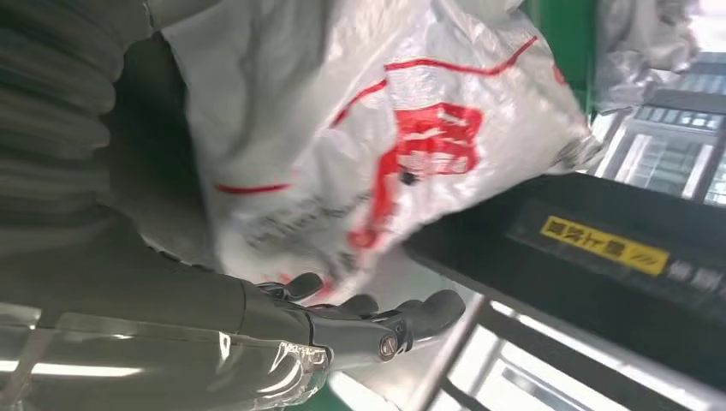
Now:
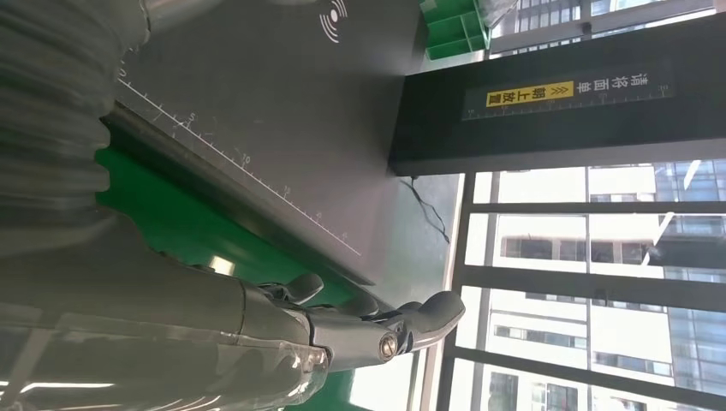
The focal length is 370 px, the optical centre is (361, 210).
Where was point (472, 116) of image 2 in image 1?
[518, 236]
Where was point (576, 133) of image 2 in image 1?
[639, 331]
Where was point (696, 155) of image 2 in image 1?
out of view
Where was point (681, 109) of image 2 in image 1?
out of view
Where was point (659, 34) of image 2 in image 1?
out of view
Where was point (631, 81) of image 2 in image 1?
out of view
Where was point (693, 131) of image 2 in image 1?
out of view
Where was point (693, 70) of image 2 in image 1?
out of view
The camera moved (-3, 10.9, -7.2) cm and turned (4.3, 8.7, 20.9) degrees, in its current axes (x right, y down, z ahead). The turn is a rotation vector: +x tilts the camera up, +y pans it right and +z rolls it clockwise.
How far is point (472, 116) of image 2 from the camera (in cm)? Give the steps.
Same point in image 1: (518, 236)
Lens distortion: small
Without the rotation = (518, 236) rotated by (-4.3, -8.7, -20.9) degrees = (461, 216)
Shift in y = 216 - 116 = 100 px
Pixels from centre = 216 - 210 = 6 px
Depth = (focal length * move down - pixels from centre * move ahead) / shift = (370 * 10.9 - 6 * (-7.2)) / 100 = (4033 - (-43.2)) / 100 = 4076.2 / 100 = 40.8 cm
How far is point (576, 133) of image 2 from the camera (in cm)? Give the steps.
Same point in image 1: (639, 331)
Lens distortion: small
Without the rotation = (639, 331) rotated by (-4.3, -8.7, -20.9) degrees = (590, 258)
Shift in y = 258 - 133 = 125 px
Pixels from centre = 258 - 210 = 48 px
Depth = (focal length * move down - pixels from centre * move ahead) / shift = (370 * 10.9 - 48 * (-7.2)) / 125 = (4033 - (-345.6)) / 125 = 4378.6 / 125 = 35.0 cm
